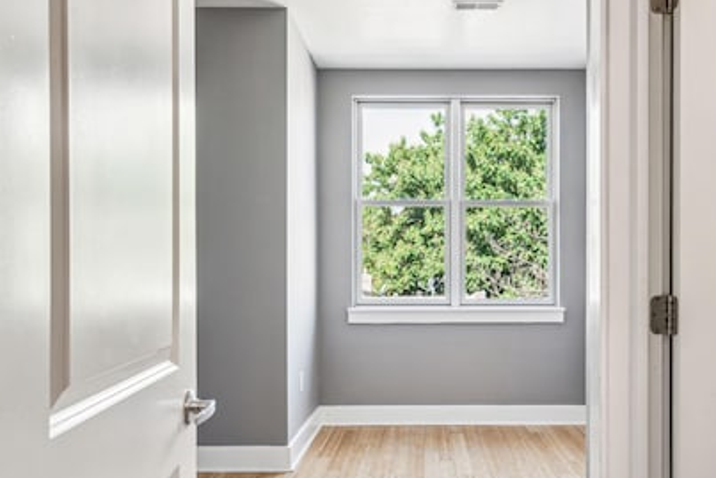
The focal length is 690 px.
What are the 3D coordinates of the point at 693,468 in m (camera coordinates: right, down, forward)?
(0.75, 0.51, 1.44)

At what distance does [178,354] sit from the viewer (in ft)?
3.98

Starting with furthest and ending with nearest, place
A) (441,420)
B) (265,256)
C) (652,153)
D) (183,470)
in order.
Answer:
(441,420) > (265,256) > (652,153) > (183,470)

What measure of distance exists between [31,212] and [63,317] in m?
0.14

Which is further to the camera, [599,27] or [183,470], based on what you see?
[599,27]

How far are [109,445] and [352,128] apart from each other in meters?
4.34

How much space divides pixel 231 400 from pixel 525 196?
256 cm

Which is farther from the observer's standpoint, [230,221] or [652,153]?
[230,221]

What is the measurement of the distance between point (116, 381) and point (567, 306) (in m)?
4.42

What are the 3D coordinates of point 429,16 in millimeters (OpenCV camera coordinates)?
(423, -1286, 4086)

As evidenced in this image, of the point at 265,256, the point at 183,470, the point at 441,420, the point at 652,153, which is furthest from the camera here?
the point at 441,420

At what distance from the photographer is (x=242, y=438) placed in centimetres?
394

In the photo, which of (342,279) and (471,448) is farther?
(342,279)

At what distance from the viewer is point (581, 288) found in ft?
16.2

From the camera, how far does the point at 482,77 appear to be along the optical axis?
5.06m

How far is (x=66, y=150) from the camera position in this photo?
83 centimetres

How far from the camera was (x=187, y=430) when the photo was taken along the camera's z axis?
126cm

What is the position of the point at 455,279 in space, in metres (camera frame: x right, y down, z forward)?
(0.73, 0.30, 5.05)

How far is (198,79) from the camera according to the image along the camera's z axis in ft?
13.3

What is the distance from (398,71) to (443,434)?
2.61 metres

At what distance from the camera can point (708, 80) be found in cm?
148

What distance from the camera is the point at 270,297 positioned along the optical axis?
3.99m

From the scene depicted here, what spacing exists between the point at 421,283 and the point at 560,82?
178 cm
